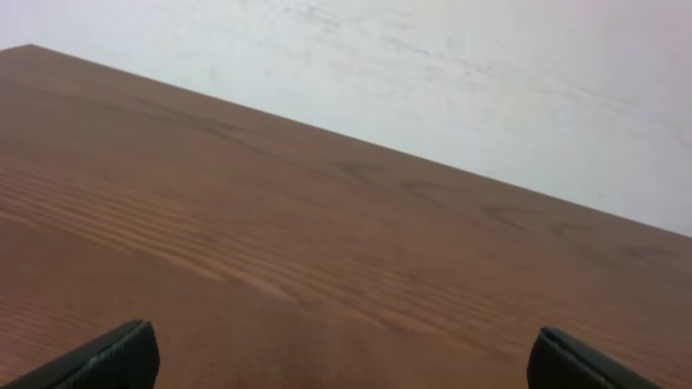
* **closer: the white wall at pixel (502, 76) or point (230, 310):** point (230, 310)
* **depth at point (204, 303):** 29.9 centimetres
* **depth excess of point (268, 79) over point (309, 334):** 31.5 centimetres
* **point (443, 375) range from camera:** 29.7 centimetres
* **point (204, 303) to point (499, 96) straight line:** 48.6 centimetres
